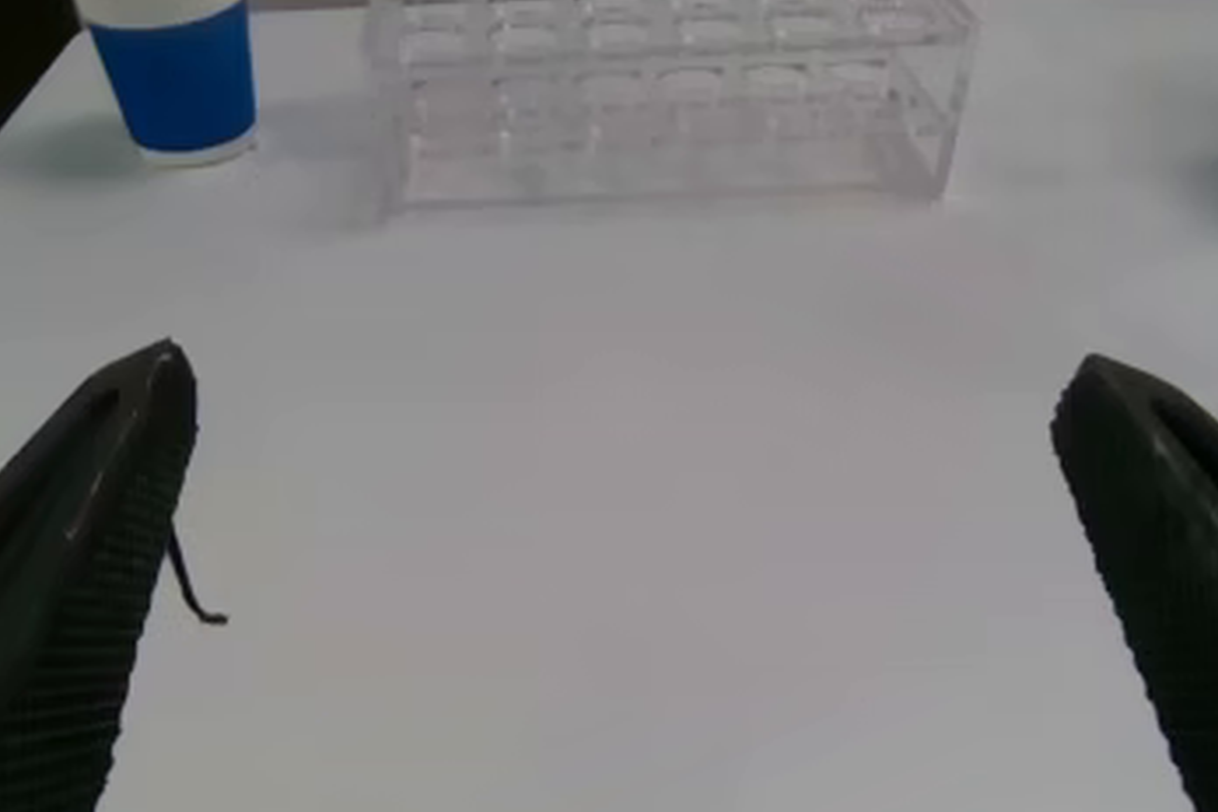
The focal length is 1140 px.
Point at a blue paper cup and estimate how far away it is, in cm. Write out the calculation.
Pixel: (162, 12)
Edges: (95, 47), (245, 36)
Apparent size = sqrt((245 - 95)^2 + (47 - 36)^2) = 150 px
Physical size ≈ 6.4 cm
Depth = focal length * physical size / apparent size = 1140 * 6.4 / 150 = 48.6 cm
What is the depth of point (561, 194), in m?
0.48
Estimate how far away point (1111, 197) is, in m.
0.47
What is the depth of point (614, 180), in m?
0.48
